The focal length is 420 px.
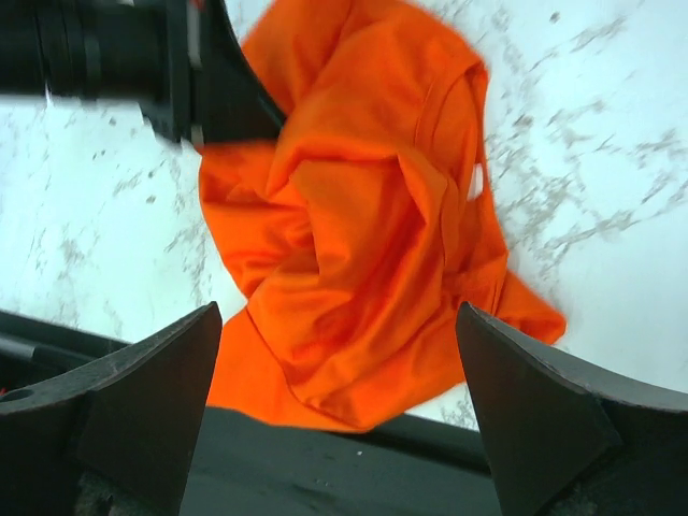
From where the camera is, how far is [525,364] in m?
0.095

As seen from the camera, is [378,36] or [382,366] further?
[378,36]

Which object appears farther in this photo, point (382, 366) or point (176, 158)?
point (176, 158)

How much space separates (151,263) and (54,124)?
0.216 m

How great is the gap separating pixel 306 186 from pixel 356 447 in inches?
7.84

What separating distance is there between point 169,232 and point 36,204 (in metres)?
0.186

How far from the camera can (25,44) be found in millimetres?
196

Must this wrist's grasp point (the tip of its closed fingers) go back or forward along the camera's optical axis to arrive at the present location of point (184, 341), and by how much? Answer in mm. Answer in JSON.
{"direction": "back", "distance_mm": 31}

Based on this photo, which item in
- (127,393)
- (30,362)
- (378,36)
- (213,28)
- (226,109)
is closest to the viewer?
(127,393)

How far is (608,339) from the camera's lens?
27.7cm

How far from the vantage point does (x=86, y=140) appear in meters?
0.443

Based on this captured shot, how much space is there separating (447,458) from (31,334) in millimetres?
430

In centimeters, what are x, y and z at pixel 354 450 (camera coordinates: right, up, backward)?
(0.9, -14.6, -31.9)

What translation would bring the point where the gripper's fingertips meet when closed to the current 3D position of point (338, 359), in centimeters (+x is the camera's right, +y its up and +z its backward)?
(-0.1, -4.8, -13.7)

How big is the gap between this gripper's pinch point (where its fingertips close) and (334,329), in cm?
14.5

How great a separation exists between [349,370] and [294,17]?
27.7cm

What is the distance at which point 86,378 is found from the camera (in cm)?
8.5

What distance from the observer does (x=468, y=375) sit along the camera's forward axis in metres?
0.138

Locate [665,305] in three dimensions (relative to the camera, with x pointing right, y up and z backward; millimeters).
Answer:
(211, -30, -270)

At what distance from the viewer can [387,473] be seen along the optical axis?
309 millimetres

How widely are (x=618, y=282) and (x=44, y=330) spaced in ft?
1.711

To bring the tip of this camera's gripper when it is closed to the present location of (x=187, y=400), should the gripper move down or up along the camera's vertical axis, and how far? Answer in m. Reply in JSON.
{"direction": "down", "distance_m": 0.020}

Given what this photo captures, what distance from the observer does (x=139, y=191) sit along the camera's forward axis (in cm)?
41.3

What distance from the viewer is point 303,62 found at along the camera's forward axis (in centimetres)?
33.6

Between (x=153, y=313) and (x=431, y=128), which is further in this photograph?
(x=153, y=313)

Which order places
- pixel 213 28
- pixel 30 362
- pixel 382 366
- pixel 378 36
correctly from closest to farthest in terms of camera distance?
pixel 213 28 < pixel 382 366 < pixel 378 36 < pixel 30 362

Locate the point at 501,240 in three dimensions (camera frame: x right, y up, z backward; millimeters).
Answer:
(113, 13, -298)
